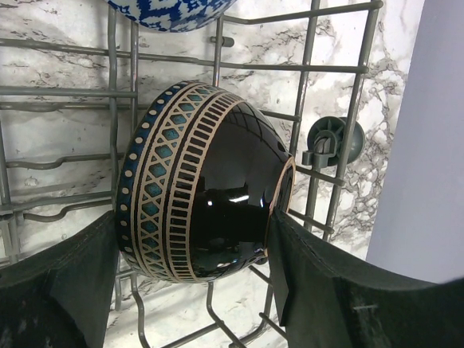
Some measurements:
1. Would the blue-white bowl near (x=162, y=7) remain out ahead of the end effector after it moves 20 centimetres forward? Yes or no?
no
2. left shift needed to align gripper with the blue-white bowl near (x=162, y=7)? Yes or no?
yes
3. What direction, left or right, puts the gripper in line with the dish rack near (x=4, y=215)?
left
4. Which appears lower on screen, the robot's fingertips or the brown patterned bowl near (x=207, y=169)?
the robot's fingertips
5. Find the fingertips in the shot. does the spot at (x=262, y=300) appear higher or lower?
lower
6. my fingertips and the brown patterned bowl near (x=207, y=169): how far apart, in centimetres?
about 3.3 centimetres
